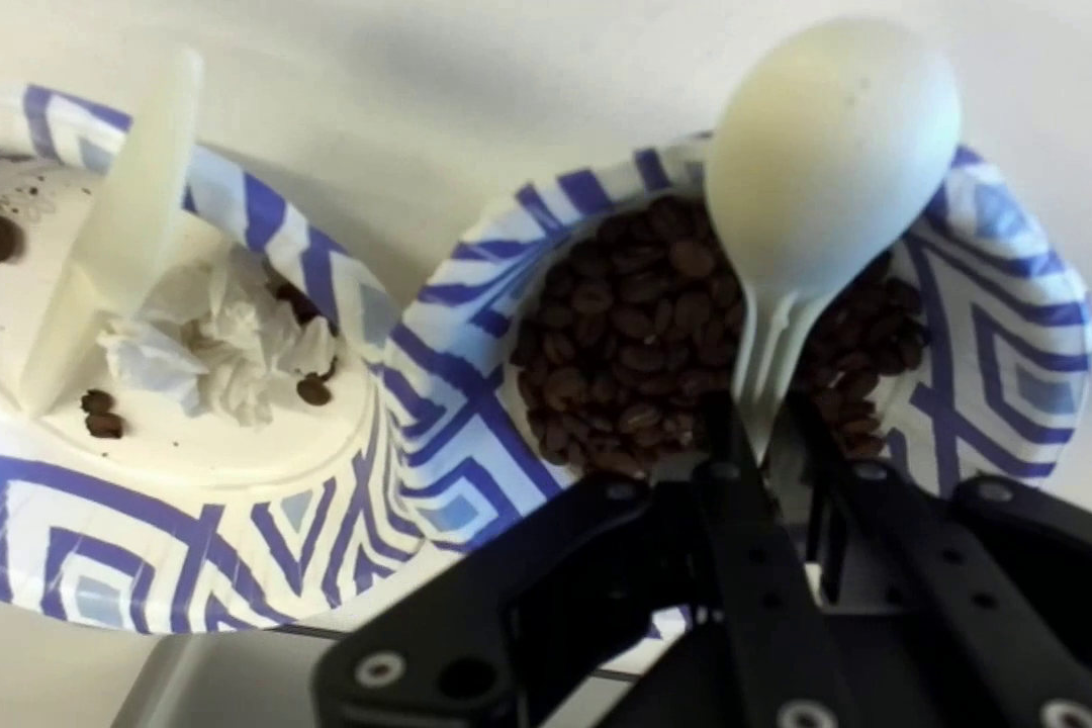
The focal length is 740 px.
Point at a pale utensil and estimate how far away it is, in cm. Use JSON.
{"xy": [148, 192], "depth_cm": 11.0}
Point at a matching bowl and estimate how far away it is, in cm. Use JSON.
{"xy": [298, 551], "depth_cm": 19.9}
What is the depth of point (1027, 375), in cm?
15.0
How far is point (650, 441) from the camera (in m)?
0.181
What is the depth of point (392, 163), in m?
0.156
